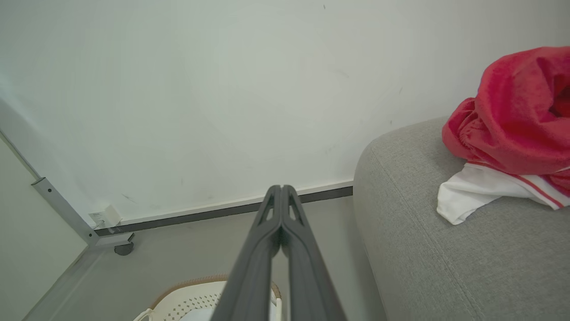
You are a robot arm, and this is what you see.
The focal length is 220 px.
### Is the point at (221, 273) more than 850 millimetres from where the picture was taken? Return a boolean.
False

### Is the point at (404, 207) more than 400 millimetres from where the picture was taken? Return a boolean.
False

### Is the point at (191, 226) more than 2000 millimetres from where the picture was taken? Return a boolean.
False

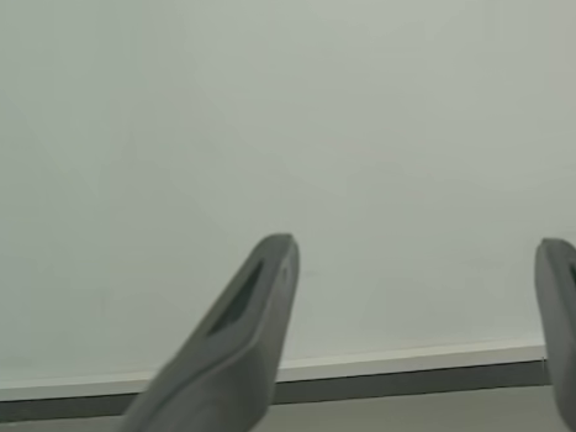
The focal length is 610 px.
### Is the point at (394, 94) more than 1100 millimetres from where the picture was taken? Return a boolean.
False

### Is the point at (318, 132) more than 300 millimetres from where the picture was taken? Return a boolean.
True

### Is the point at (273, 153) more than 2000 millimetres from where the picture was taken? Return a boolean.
False

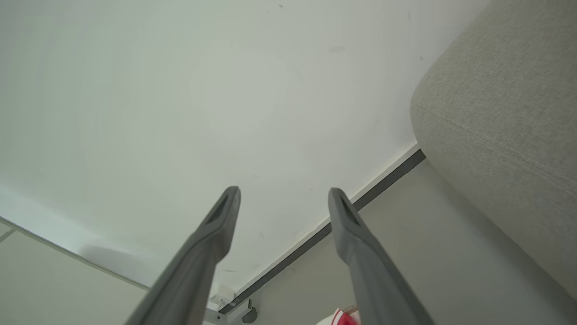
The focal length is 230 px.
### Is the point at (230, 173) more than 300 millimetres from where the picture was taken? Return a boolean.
True

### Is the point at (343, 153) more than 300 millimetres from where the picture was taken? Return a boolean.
True

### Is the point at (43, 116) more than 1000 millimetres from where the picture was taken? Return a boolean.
False

